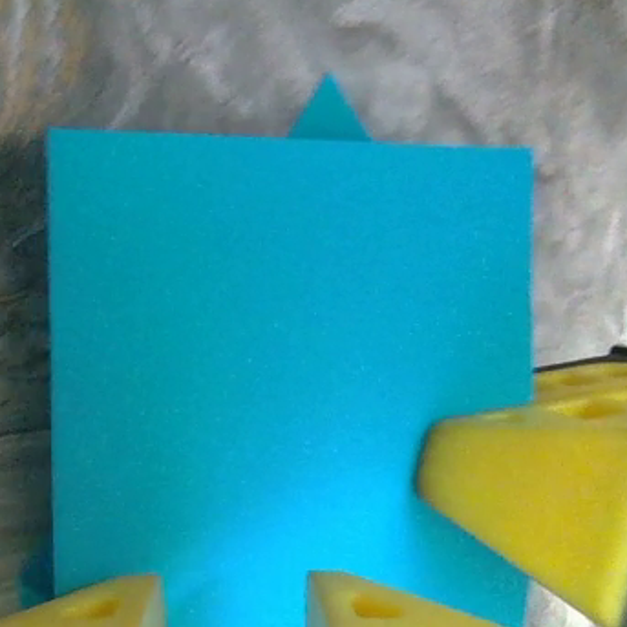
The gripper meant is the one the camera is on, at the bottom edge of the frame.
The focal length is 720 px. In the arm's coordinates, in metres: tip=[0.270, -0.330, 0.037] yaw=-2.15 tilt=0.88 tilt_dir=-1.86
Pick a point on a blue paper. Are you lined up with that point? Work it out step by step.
Blue paper: pixel (275, 306)
Spot straight below the gripper: (175, 584)
Offset right in the image ~ 0.020 m
Offset up in the image ~ 0.036 m
Image right, in the arm's axes = (cos(yaw), sin(yaw)) = (cos(-2.15), sin(-2.15)) = (-0.547, -0.837)
Image up, in the arm's axes = (-sin(yaw), cos(yaw)) = (0.837, -0.547)
Move = offset right * image right + offset up * image up = 0.020 * (-0.547, -0.837) + 0.036 * (0.837, -0.547) = (0.019, -0.036) m
Target = tip + move = (0.270, -0.330) + (0.019, -0.036) = (0.289, -0.366) m
Distance to move = sqrt(0.019**2 + (-0.036)**2) = 0.041 m
Lined up (within 0.02 m)? 0.041 >= 0.02, so no
